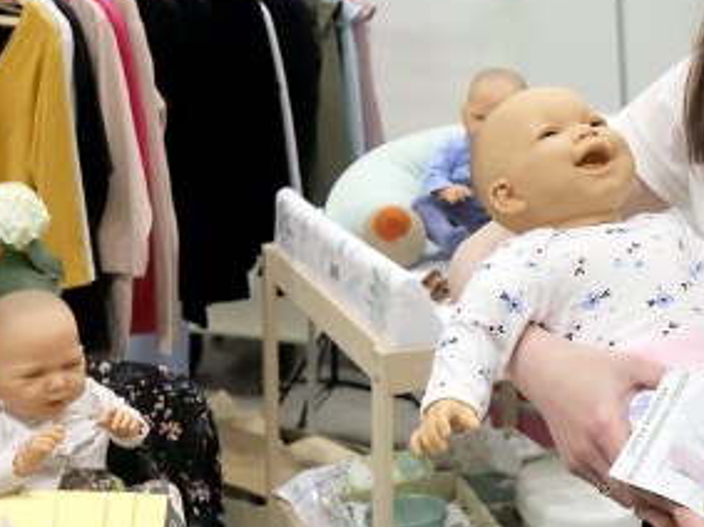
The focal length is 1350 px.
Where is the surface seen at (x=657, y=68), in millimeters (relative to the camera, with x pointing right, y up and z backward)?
(738, 470, -3198)

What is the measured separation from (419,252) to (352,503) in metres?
0.54

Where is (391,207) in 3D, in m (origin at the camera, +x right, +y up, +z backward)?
(0.08, 0.12, -2.79)

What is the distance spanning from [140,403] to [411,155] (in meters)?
0.95

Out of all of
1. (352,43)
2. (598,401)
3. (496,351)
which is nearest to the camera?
(598,401)

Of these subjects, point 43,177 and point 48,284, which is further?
point 43,177

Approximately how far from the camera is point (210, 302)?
3319 mm

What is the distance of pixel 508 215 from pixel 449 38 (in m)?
2.67

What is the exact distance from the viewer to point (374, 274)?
2270 millimetres

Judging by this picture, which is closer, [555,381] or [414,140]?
[555,381]

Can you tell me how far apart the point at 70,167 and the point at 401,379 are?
3.33 ft

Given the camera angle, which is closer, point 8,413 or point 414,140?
point 8,413

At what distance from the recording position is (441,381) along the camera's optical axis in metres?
1.35

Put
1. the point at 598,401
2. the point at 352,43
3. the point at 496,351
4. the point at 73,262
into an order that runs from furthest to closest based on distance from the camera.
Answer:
the point at 352,43 → the point at 73,262 → the point at 496,351 → the point at 598,401

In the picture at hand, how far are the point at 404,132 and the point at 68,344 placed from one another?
283 cm

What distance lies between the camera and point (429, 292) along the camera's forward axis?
2369mm

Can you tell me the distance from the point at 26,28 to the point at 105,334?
696 mm

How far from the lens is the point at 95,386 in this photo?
163 centimetres

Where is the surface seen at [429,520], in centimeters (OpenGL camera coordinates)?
(15, -48, -257)

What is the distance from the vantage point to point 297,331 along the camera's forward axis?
3.87 m

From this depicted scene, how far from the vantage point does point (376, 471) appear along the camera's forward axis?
87.6 inches

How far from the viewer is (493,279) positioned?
1.42 meters

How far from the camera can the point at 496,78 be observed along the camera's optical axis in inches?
115
